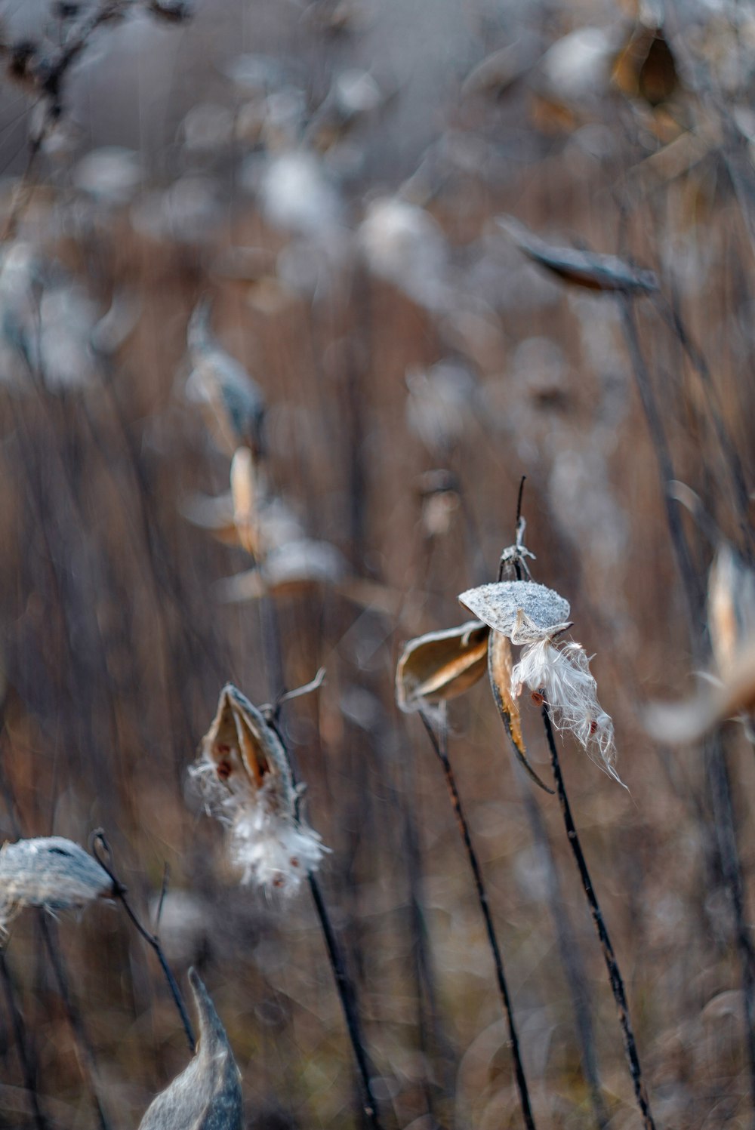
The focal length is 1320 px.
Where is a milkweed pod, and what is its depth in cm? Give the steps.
Pixel: (580, 263)
Edges: (498, 225), (656, 289)
Size in pixels = √((656 - 498)² + (289 - 225)²) = 170 px
Real size ≈ 10.4 cm
Depth = focal length × real size / size in pixels = 1320 × 10.4 / 170 = 80.8 cm
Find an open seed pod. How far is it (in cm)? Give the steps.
Pixel: (507, 700)
Edges: (491, 632), (541, 788)
Size in pixels = √((541 - 491)² + (788 - 632)²) = 164 px
Real size ≈ 7.7 cm
Depth = focal length × real size / size in pixels = 1320 × 7.7 / 164 = 62.0 cm
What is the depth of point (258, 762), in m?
0.70
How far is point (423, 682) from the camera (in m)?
0.69
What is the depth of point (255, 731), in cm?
68.5
